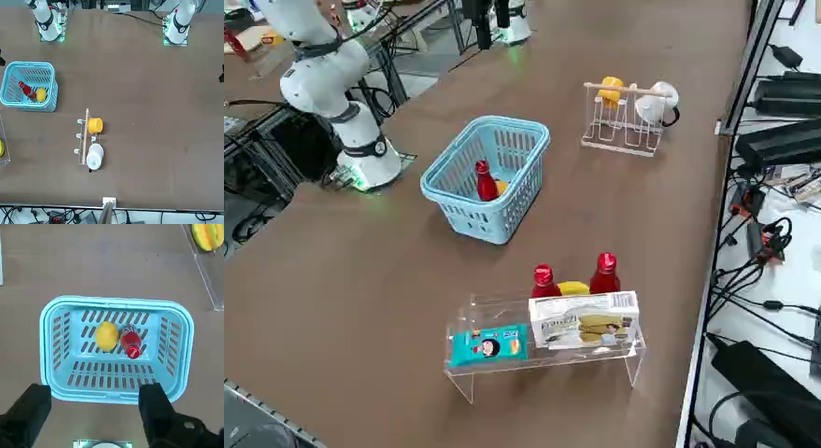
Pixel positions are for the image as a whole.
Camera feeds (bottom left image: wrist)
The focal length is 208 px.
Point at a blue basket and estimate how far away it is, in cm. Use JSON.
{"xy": [113, 302], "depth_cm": 42.4}
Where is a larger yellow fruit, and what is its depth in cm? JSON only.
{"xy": [208, 228], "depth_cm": 49.9}
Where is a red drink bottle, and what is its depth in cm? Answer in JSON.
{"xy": [130, 341], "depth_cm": 46.3}
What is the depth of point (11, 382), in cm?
65.1
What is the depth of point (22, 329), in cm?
61.7
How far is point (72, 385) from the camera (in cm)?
49.3
